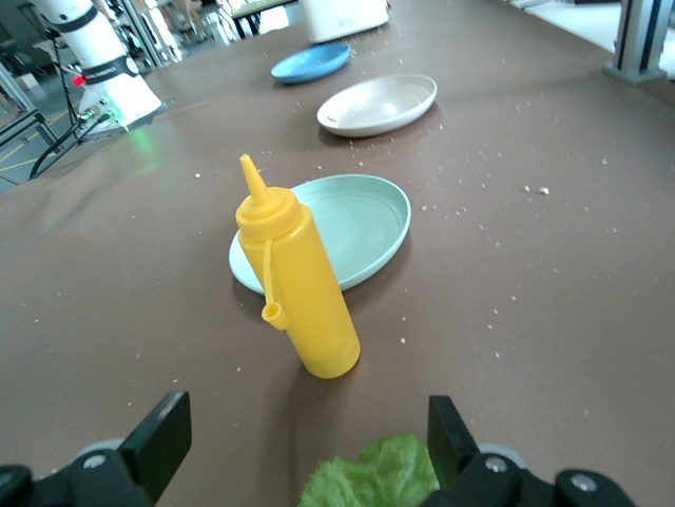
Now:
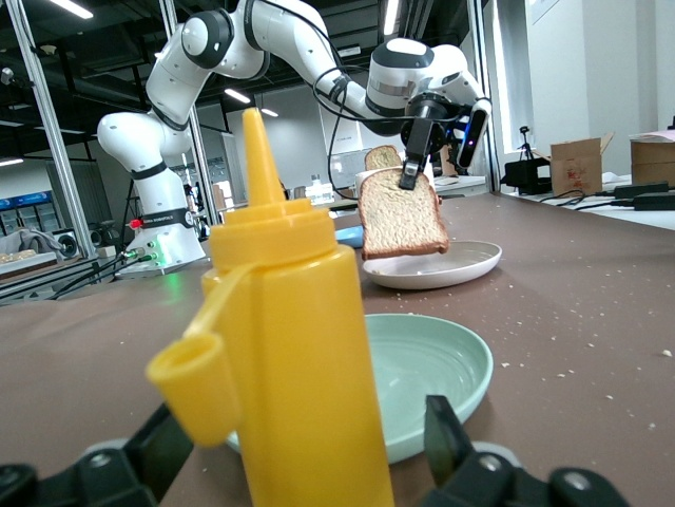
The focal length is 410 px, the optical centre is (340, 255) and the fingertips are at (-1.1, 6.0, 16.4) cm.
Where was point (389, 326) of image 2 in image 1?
[344, 185]
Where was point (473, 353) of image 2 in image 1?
[400, 204]
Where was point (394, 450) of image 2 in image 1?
[349, 282]
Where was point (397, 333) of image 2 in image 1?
[350, 189]
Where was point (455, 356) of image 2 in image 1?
[389, 205]
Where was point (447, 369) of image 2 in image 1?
[384, 216]
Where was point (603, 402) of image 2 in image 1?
[477, 232]
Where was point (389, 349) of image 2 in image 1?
[345, 202]
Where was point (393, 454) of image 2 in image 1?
[349, 284]
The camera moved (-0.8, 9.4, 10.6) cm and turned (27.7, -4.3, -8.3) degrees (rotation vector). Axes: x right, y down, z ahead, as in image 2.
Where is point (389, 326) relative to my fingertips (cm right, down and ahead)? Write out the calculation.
Match in image 1: (344, 185)
Lens distortion: small
With the camera's turn undone = (344, 185) rotated by (-27.7, 4.3, 8.3) degrees = (372, 392)
Disparity in y = 392 - 326 = 66 px
Pixels from centre = 392 - 255 = 137 px
Depth = (focal length * move down - pixels from centre * move ahead) / disparity = (410 * 9.4 - 137 * 10.6) / 66 = (3854 - 1452.2) / 66 = 2401.8 / 66 = 36.4 cm
Right of the camera = (x - centre x) * depth / focal length = (389 - 340) * 36.4 / 410 = 4.4 cm
Down from the camera = (y - centre y) * depth / focal length = (326 - 255) * 36.4 / 410 = 6.3 cm
Offset = (right, down, depth) - fingertips = (4.4, 6.3, 36.4) - (-1.1, 6.0, 16.4) = (5.5, 0.3, 20.0) cm
Between the fingers? no
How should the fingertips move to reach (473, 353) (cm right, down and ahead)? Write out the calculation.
Match in image 1: (400, 204)
Lens distortion: small
With the camera's turn undone = (400, 204) rotated by (-27.7, 4.3, 8.3) degrees = (429, 422)
Disparity in y = 422 - 353 = 69 px
Pixels from centre = 422 - 255 = 167 px
Depth = (focal length * move down - pixels from centre * move ahead) / disparity = (410 * 9.4 - 167 * 10.6) / 69 = (3854 - 1770.2) / 69 = 2083.8 / 69 = 30.2 cm
Right of the camera = (x - centre x) * depth / focal length = (473 - 340) * 30.2 / 410 = 9.8 cm
Down from the camera = (y - centre y) * depth / focal length = (353 - 255) * 30.2 / 410 = 7.2 cm
Offset = (right, down, depth) - fingertips = (9.8, 7.2, 30.2) - (-1.1, 6.0, 16.4) = (10.9, 1.2, 13.8) cm
Between the fingers? no
